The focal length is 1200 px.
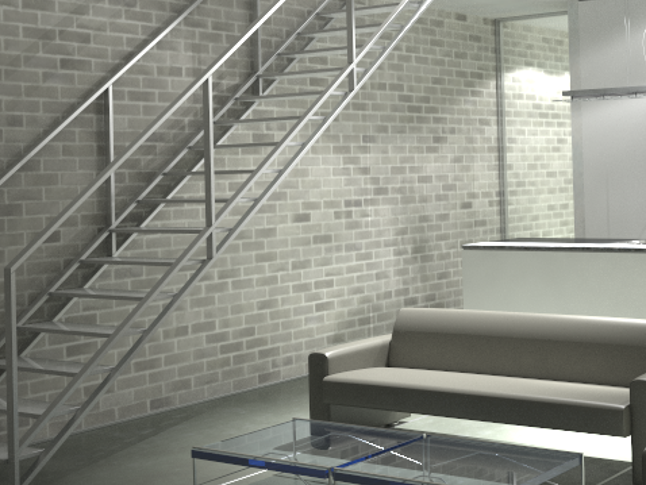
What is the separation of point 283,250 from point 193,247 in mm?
2120

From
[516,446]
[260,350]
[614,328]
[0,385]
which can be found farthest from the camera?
[260,350]

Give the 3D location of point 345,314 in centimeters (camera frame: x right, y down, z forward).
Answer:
(18, 57, 963)

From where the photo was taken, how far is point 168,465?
21.6 ft

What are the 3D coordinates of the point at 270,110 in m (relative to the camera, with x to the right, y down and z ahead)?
(-0.39, -0.98, 8.87)

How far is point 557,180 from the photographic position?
1119 cm

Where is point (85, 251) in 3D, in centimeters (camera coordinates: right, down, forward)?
(-145, 5, 743)

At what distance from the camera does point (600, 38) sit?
33.2ft

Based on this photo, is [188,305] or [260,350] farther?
[260,350]

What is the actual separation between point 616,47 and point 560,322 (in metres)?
4.17

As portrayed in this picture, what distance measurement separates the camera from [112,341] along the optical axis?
21.2 ft

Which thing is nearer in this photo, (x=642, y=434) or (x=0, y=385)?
(x=642, y=434)

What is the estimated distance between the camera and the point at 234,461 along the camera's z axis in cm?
561

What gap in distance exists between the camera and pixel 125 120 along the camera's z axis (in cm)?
774

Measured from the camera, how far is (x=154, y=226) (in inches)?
313

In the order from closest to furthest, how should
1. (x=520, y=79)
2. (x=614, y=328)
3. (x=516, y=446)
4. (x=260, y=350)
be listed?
(x=516, y=446)
(x=614, y=328)
(x=260, y=350)
(x=520, y=79)

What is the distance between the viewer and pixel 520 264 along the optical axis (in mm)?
8623

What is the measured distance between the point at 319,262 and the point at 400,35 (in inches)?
75.5

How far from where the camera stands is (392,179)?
1013 cm

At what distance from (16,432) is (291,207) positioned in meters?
3.52

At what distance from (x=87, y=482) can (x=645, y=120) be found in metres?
5.80

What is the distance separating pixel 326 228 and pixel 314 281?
43 centimetres

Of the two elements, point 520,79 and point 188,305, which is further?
point 520,79
